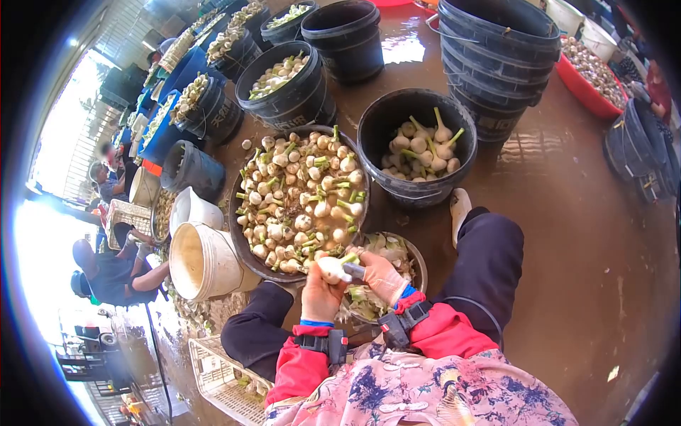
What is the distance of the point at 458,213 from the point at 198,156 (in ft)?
4.289

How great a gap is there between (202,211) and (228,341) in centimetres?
83.3

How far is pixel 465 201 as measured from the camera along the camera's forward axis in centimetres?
78.4

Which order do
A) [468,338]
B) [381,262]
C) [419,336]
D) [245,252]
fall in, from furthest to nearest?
[245,252], [381,262], [419,336], [468,338]

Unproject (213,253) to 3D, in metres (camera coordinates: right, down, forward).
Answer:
(-0.523, 0.121, 0.651)

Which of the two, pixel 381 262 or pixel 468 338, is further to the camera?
pixel 381 262

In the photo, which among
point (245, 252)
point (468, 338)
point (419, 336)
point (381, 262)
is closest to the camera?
point (468, 338)

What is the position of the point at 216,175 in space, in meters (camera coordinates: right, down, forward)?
(-0.876, -0.264, 1.109)

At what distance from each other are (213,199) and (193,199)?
194 mm

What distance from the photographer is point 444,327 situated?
32.4 cm

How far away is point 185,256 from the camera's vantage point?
78.8 cm

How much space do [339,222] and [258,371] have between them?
0.536m

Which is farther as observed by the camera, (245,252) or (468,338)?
(245,252)

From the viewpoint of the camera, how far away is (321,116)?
2.833ft

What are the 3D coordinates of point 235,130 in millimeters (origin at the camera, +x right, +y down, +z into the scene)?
(-860, -613, 1247)

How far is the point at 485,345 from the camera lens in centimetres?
27.8

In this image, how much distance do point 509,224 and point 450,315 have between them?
0.191 m

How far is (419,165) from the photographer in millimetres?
692

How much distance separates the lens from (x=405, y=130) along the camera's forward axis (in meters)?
0.675

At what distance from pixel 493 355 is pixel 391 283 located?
230 mm

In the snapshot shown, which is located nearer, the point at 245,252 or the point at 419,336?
the point at 419,336

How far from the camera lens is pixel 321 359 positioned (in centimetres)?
34.3

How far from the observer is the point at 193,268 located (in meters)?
0.809
